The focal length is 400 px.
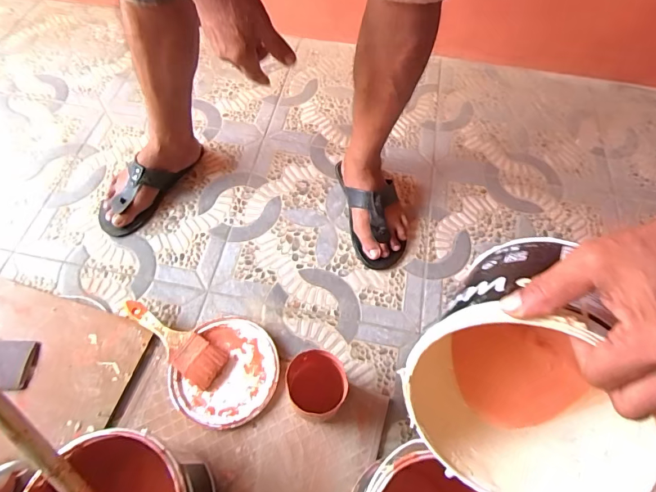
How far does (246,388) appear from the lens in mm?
667

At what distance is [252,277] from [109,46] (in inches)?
31.19

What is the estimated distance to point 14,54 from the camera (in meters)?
1.043

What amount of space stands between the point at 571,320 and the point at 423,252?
53.9 centimetres

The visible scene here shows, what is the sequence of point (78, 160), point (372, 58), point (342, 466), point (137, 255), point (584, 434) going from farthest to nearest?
point (78, 160)
point (137, 255)
point (342, 466)
point (372, 58)
point (584, 434)

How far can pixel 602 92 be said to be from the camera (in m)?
1.075

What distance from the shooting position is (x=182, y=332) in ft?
2.252

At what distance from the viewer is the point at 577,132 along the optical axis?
99.5cm

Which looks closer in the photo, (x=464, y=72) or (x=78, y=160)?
(x=78, y=160)

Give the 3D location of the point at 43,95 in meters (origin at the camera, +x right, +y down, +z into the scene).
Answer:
(-0.700, -0.372, 0.969)

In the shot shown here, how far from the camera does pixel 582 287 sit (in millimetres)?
257

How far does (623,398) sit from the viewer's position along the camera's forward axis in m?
0.253

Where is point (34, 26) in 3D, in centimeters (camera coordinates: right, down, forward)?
(-83.2, -62.4, 111.0)

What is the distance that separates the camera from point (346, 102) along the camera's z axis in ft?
3.309

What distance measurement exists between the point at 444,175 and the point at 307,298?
419 millimetres

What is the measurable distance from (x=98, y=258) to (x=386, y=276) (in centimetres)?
56.1

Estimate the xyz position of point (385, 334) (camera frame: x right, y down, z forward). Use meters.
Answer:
(0.103, 0.158, 0.728)

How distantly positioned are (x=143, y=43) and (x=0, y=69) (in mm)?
720

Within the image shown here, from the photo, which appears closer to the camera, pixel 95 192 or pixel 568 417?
pixel 568 417

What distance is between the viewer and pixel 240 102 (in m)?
0.980

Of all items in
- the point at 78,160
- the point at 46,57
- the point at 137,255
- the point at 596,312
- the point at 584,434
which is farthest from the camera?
the point at 46,57

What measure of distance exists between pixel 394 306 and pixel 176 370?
39.5cm
